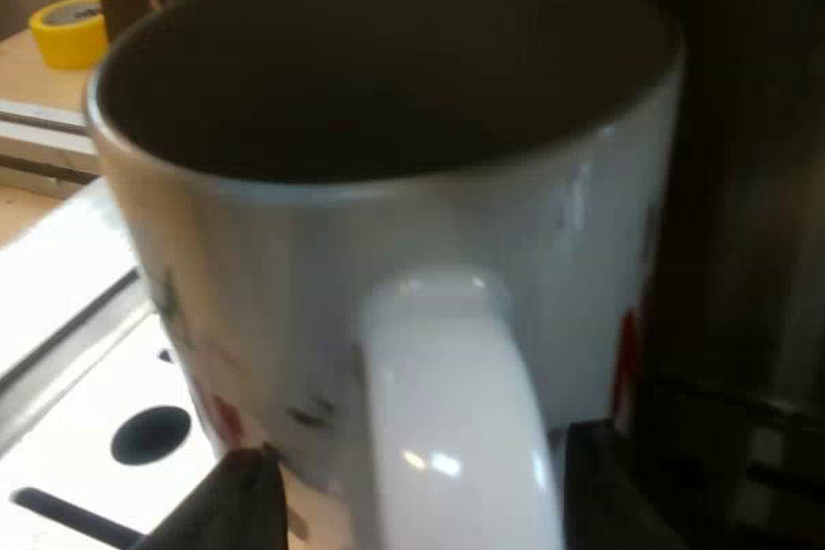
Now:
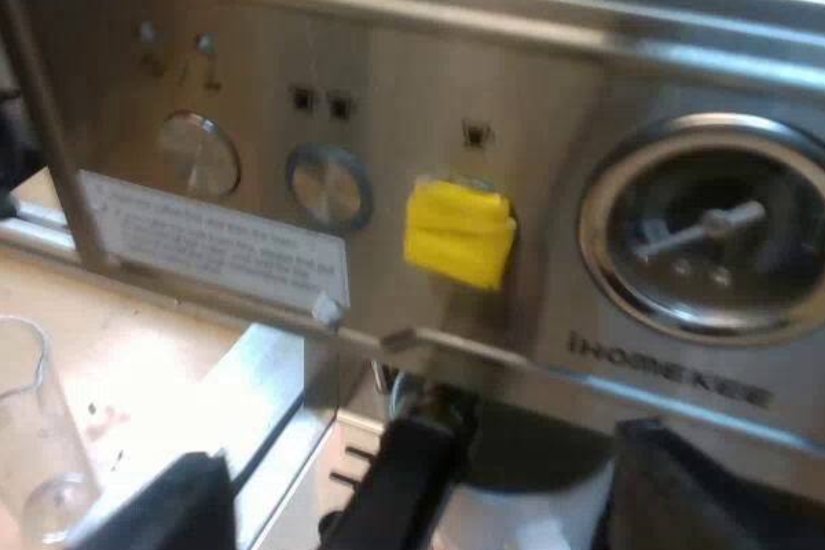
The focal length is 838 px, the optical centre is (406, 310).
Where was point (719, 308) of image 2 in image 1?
out of view
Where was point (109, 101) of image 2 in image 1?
out of view
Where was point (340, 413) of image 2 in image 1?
hidden
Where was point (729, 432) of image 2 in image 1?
out of view
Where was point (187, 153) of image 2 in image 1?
out of view
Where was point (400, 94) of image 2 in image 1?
out of view
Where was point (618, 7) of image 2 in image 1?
out of view
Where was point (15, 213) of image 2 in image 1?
out of view
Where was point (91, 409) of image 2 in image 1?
out of view
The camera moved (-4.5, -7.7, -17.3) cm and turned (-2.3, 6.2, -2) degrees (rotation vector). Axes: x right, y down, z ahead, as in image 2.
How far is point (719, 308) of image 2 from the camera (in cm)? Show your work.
Match in image 1: out of view, so can't triangulate
Depth by eye ≈ 16.0 cm
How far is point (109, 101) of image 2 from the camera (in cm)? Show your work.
Match in image 1: out of view, so can't triangulate
Depth by eye ≈ 18.4 cm
